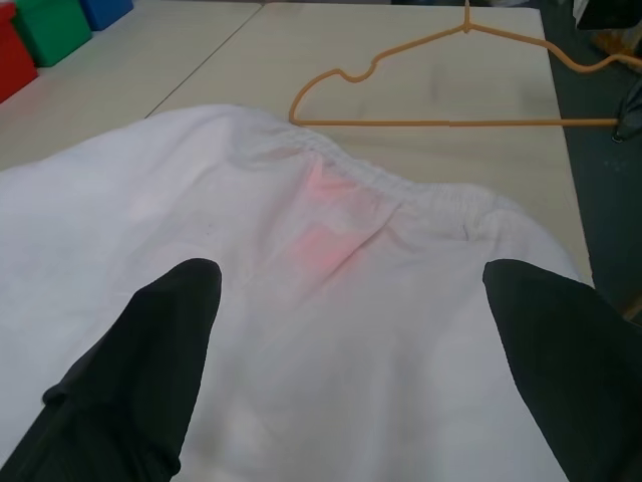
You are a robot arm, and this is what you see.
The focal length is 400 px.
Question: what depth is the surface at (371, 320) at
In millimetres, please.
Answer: 212 millimetres.

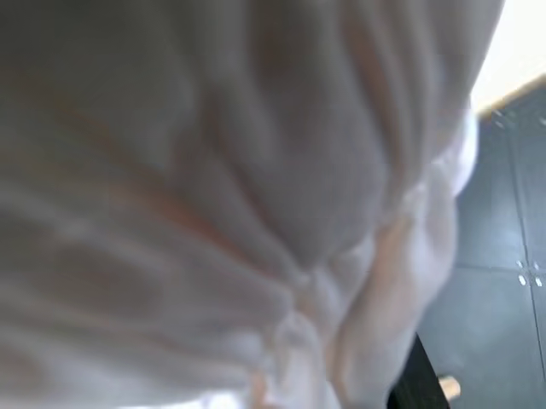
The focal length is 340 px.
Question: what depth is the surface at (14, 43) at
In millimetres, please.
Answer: 141 millimetres.

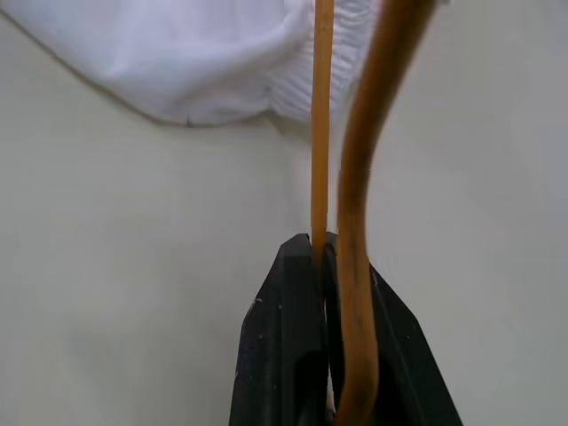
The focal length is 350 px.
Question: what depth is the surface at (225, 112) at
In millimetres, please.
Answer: 136 millimetres.

